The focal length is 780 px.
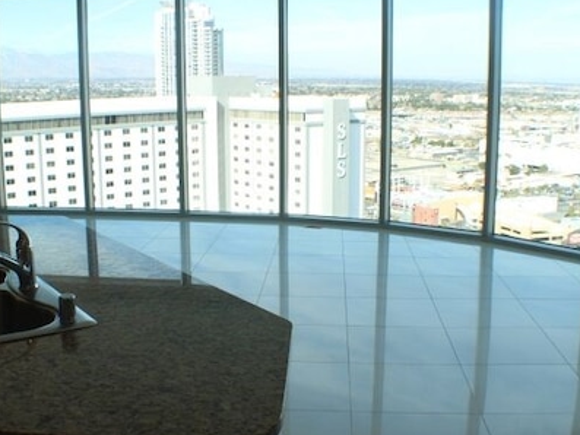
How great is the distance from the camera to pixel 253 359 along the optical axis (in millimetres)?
1893

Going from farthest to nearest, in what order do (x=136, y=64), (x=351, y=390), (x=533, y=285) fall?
(x=136, y=64)
(x=533, y=285)
(x=351, y=390)

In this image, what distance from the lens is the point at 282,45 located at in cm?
811

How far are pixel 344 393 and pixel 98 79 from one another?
590cm

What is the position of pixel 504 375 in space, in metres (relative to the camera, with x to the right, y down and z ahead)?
(1.13, 0.83, 4.14)

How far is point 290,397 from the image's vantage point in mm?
3826

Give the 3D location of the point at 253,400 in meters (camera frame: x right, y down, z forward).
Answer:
(-0.08, 0.39, 1.66)

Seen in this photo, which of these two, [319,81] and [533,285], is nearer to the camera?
[533,285]

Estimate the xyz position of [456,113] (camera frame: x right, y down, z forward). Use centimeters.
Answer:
(159, -100, 755)

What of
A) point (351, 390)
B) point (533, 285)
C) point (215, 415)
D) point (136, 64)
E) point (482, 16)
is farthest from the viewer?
point (136, 64)

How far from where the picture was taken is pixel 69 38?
8.61 metres

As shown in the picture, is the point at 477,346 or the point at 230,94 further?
the point at 230,94

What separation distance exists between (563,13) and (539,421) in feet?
13.7

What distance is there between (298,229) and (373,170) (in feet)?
3.24

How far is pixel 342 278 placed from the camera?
240 inches

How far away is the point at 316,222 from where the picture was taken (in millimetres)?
8320

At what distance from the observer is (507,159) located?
287 inches

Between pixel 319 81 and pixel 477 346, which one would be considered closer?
pixel 477 346

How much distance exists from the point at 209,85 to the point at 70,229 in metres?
5.23

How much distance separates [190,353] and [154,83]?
23.2ft

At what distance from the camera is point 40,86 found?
8.83 metres

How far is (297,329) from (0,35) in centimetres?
585

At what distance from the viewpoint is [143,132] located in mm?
8784
